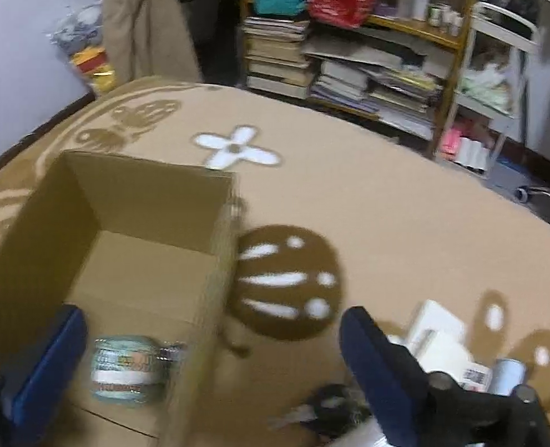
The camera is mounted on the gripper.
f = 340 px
In this image, the depth of the spot at <390, 310> is roughly 0.287 m.
Along the camera's viewing axis, the spot at <353, 157> is 0.413 m out.
Behind the spot at <288, 411>, at a greater camera distance, sits the spot at <361, 251>, by 0.092 m.
As for the spot at <270, 58> and the spot at <154, 104>, the farther away is the spot at <270, 58>.
Seen from the camera, the spot at <345, 65> lies at a depth of 0.979 m.
The distance of the spot at <345, 65> from the spot at <154, 104> is about 0.705 m.
The Euclidean distance from the spot at <353, 157> to the spot at <270, 58> measures 0.769 m.
The estimated distance from the spot at <288, 411> to the spot at <390, 310> is 0.124 m.
